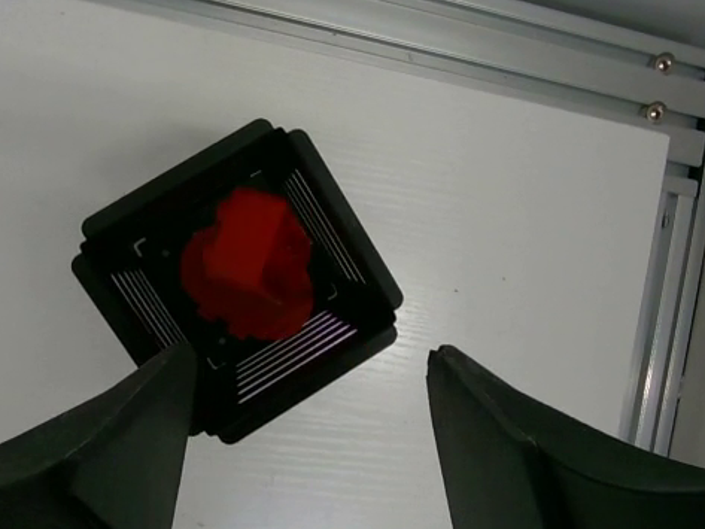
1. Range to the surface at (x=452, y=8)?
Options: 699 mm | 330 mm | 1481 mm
330 mm
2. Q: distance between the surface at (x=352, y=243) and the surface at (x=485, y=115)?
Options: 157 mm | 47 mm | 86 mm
157 mm
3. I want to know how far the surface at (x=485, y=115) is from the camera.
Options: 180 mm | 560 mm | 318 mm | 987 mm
318 mm
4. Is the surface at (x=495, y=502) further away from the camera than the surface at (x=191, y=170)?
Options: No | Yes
No
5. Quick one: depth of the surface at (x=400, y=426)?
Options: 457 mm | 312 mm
312 mm
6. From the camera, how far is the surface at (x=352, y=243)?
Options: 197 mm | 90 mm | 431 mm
197 mm
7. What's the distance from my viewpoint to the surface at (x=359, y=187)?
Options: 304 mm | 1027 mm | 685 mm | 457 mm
304 mm
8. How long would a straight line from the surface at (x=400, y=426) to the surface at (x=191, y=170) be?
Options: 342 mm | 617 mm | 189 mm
189 mm
